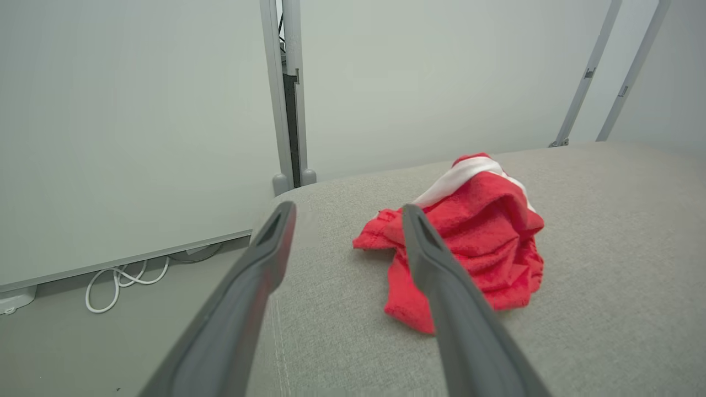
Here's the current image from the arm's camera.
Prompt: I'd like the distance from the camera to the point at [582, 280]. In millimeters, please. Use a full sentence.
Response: Along the camera's viewing axis, the point at [582, 280] is 273 mm out.

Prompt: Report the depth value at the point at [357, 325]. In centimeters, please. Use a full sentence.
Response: From where the picture was taken, the point at [357, 325] is about 24 cm away.

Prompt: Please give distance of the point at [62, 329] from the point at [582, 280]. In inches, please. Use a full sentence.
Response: A straight line from the point at [62, 329] to the point at [582, 280] would be 39 in long.

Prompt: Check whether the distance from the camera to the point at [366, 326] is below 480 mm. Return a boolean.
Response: True

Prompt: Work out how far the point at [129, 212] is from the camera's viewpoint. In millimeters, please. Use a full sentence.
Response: The point at [129, 212] is at a depth of 618 mm.

